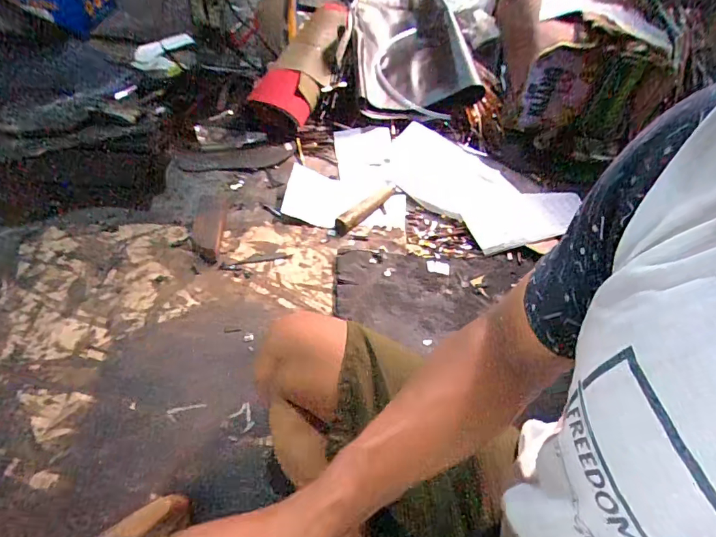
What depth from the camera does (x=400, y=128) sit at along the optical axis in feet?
3.25

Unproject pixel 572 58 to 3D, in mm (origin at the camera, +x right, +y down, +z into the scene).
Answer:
(444, -435, 925)

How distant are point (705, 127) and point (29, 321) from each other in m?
0.82

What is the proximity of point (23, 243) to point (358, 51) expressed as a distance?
803 millimetres

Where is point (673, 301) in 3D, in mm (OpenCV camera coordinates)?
(141, 15, 200)

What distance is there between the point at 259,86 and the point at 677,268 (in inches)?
36.34

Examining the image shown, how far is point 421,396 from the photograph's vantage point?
367 millimetres

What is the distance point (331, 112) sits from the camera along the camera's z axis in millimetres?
1060

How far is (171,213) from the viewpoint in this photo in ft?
2.77

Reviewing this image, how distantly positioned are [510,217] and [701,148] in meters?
0.78

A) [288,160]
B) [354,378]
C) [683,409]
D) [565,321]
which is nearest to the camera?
[683,409]

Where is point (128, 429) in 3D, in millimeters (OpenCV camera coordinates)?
(-302, 213, 590)

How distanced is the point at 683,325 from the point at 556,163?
3.130ft

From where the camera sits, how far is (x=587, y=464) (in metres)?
0.22

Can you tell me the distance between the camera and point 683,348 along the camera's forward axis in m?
0.19

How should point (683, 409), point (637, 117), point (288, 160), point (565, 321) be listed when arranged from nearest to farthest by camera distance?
1. point (683, 409)
2. point (565, 321)
3. point (288, 160)
4. point (637, 117)

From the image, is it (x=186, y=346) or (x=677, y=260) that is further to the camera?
(x=186, y=346)

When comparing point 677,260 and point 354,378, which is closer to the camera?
point 677,260

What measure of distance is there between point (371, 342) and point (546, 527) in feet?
0.86

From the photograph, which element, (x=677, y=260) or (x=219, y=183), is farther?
(x=219, y=183)

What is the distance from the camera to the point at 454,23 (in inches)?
44.48

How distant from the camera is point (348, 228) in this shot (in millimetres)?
832

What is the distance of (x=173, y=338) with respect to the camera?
0.68 m
